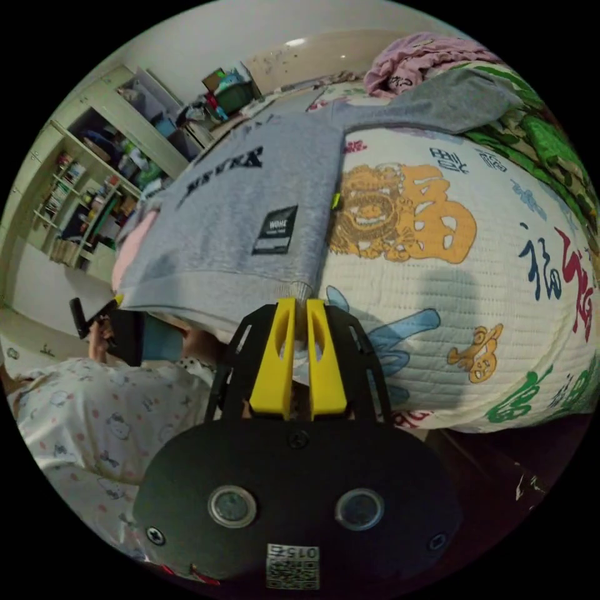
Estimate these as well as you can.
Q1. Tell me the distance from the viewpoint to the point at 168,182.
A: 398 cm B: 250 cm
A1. B

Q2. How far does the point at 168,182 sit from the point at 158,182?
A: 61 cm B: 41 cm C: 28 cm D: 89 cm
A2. D

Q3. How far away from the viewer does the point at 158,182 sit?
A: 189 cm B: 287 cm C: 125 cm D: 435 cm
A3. A

